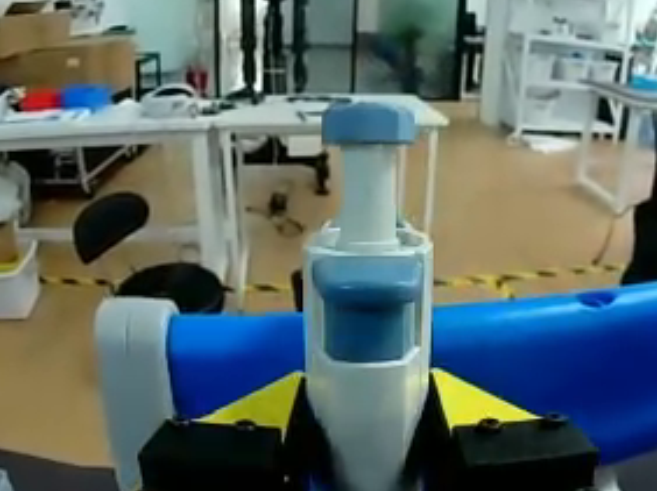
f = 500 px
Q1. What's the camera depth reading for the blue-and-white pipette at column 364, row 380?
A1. Measured from the camera, the blue-and-white pipette at column 364, row 380 is 0.09 m away.

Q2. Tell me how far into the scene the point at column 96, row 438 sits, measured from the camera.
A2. Seen from the camera, the point at column 96, row 438 lies at a depth of 1.29 m.

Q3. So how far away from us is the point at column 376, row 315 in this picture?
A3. The estimated depth of the point at column 376, row 315 from the camera is 0.09 m.

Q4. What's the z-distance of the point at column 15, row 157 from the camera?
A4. The estimated depth of the point at column 15, row 157 from the camera is 2.60 m.

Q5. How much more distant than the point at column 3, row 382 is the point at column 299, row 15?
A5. The additional distance from the camera to the point at column 299, row 15, beyond the point at column 3, row 382, is 1.36 m.

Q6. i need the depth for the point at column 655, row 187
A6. From the viewpoint of this photo, the point at column 655, row 187 is 1.12 m away.

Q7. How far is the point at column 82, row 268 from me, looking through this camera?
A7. From the lens, the point at column 82, row 268 is about 2.12 m away.

